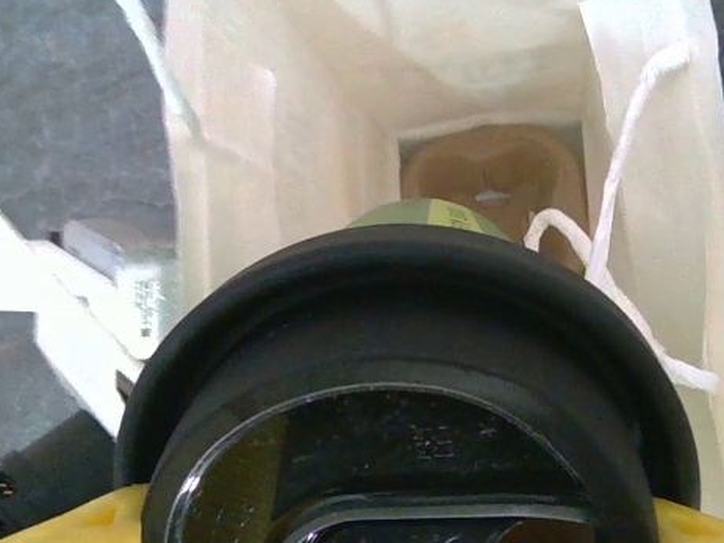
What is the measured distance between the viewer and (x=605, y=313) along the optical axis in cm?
8.4

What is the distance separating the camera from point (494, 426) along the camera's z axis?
78 millimetres

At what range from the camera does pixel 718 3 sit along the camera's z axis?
369 mm

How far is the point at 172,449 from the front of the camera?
0.077m

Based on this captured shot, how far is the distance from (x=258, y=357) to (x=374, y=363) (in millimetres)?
17

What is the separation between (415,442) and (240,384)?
0.95 inches

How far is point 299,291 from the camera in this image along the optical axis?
0.287 feet

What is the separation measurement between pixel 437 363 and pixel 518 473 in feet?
0.070

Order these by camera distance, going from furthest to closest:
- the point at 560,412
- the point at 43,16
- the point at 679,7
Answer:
the point at 43,16, the point at 679,7, the point at 560,412

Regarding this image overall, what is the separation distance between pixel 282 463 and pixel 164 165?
42.6cm

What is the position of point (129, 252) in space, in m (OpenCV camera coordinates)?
(-0.074, -0.006, 0.202)

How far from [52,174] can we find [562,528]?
0.512 metres

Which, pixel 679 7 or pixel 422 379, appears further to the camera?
pixel 679 7

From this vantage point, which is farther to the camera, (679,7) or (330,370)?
(679,7)

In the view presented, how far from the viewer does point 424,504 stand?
0.262 feet

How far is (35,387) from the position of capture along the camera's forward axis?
0.481 m

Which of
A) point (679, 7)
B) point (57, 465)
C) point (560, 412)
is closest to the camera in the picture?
point (560, 412)

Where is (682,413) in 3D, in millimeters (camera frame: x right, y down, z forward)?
(49, 22, 88)

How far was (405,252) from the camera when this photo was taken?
0.083 meters

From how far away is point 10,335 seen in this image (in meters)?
0.494

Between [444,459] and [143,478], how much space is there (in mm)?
50

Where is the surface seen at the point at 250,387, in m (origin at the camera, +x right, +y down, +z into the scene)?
(-0.013, 0.014, 0.074)

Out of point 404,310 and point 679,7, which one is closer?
point 404,310
